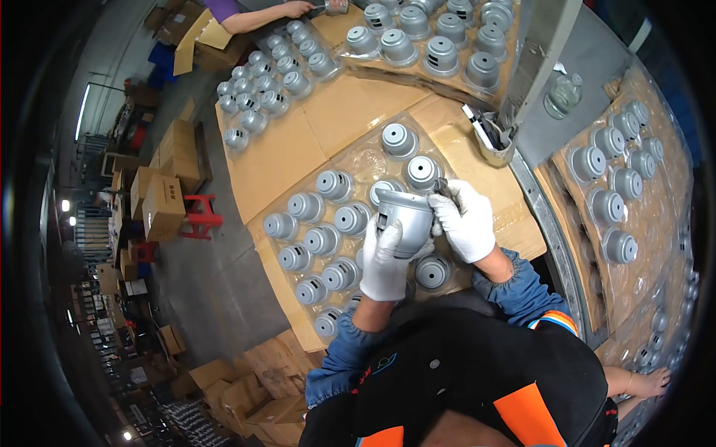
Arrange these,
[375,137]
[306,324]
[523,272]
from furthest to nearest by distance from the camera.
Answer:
[306,324], [375,137], [523,272]

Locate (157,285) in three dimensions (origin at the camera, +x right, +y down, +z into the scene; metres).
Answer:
(-3.356, 1.090, 2.595)

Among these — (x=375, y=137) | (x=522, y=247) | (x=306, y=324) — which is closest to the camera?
(x=522, y=247)

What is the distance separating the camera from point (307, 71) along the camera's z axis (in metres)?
0.673

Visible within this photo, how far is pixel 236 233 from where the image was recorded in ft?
6.134

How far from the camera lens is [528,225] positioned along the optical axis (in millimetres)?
456

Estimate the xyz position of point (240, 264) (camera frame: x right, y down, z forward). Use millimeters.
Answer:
(-1055, 403, 1822)

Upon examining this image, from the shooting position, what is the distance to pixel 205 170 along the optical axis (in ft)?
6.408

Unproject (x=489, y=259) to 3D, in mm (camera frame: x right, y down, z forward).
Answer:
(173, 53, 266)

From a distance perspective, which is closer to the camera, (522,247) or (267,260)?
(522,247)

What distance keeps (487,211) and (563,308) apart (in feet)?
0.698

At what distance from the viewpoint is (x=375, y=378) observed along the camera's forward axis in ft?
0.739

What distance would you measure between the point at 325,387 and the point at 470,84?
65.4 centimetres

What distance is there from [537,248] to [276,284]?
78.4cm

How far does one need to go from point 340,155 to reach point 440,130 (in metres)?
0.287

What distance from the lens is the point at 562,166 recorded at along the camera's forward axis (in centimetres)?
35.4

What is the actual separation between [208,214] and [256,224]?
1.441 m

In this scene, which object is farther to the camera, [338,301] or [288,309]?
[288,309]

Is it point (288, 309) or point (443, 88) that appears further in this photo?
point (288, 309)

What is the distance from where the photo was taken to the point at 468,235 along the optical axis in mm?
250

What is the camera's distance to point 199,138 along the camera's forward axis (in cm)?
200.7

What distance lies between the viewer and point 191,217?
63.63 inches

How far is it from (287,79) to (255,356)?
6.771 feet
